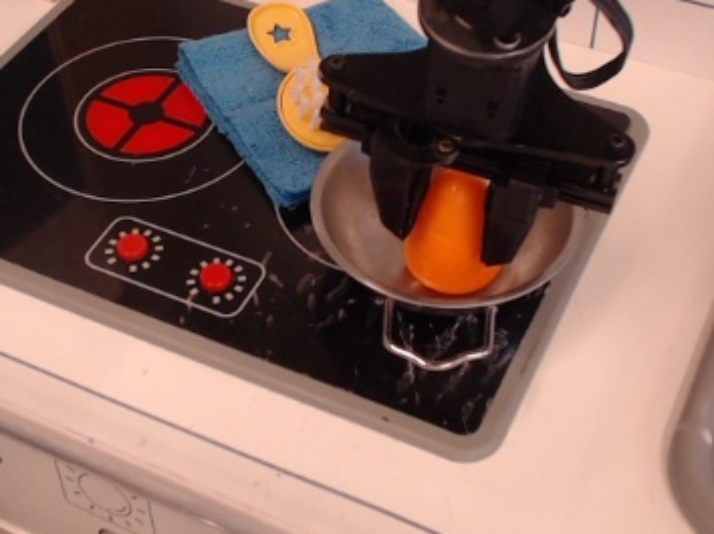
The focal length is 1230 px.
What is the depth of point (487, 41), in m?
0.342
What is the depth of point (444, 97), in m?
0.373
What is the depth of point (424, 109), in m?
0.381
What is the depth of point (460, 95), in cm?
36.9
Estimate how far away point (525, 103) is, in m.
0.388
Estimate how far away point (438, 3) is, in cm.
35.0
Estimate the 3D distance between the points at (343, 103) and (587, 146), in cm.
8.3
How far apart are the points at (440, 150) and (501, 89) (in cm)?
4.7
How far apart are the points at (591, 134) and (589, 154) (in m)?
0.008
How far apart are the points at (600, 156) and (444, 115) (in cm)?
4.9
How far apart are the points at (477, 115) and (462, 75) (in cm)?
1.7
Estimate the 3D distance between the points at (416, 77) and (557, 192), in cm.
5.9
